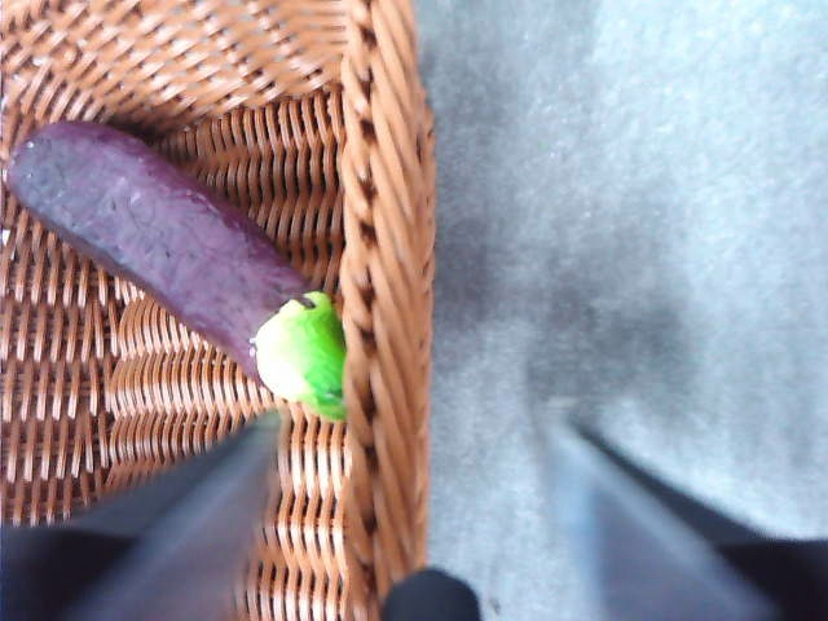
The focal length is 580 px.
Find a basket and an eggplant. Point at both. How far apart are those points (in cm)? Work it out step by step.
Basket: at (387, 259), depth ≈ 10.8 cm
Eggplant: at (155, 246), depth ≈ 16.2 cm
Difference in the image plane ≈ 6.8 cm
Depth difference = 16.2 - 10.8 = 5.4 cm
Total distance = sqrt(difference in the image plane^2 + depth difference^2) = sqrt(6.8^2 + 5.4^2) = 8.7 cm
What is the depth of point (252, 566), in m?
0.19
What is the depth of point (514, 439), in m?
0.16
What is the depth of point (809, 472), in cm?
13.1
